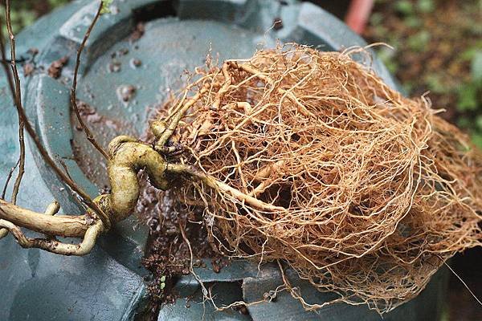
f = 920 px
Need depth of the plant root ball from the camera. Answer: Approximately 30.6 inches.
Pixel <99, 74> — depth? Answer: Approximately 36.6 inches.
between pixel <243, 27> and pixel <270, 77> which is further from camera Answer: Pixel <243, 27>.
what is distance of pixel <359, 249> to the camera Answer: Approximately 30.7 inches.
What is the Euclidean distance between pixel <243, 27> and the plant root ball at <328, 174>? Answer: Approximately 11.3 inches.
